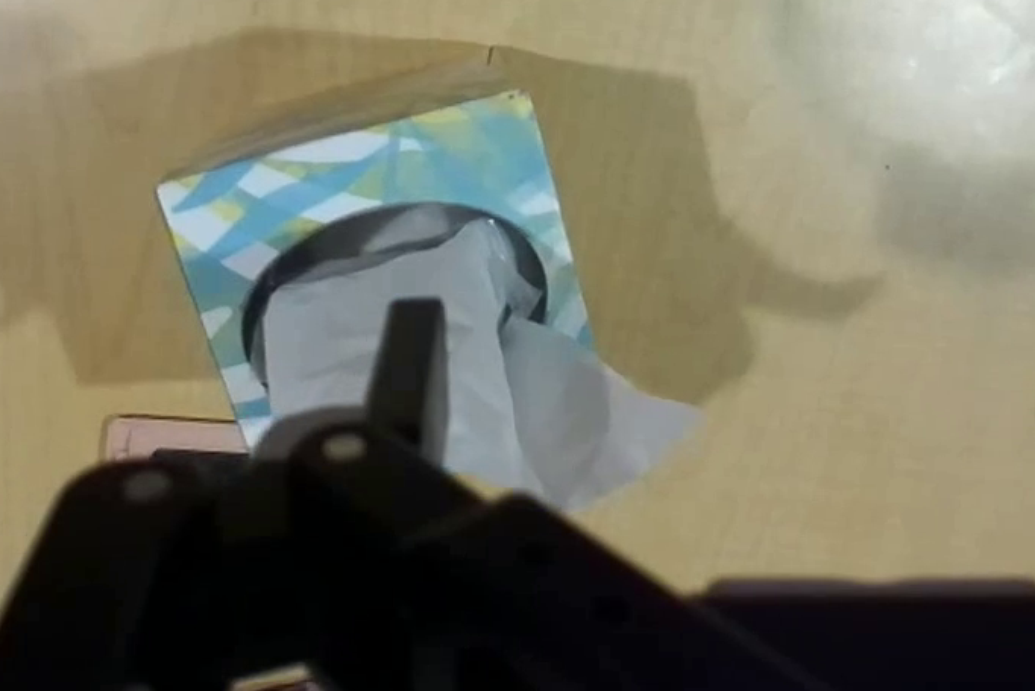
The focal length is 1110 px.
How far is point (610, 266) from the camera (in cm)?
47.5
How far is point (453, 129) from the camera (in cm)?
32.1
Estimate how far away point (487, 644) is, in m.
0.09
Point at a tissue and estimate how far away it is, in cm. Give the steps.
Location: (560, 432)
Edge pixels: (285, 287), (694, 422)
Span in pixels = sqrt((694 - 285)**2 + (422 - 287)**2) = 431 px
Physical span ~ 11.8 cm
Depth = focal length * physical span / span in pixels = 1110 * 11.8 / 431 = 30.4 cm
